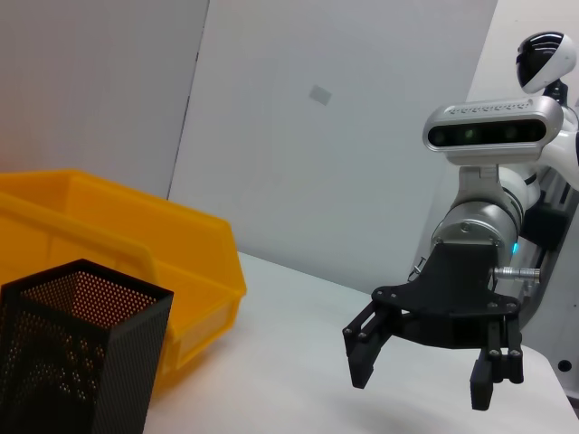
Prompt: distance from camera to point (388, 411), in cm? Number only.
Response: 49.9

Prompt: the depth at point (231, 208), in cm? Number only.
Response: 86.1

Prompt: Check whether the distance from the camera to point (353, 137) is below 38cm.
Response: no

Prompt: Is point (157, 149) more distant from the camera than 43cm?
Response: yes

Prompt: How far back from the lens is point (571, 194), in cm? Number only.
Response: 183.8

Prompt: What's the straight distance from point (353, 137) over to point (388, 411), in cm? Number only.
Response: 42.7

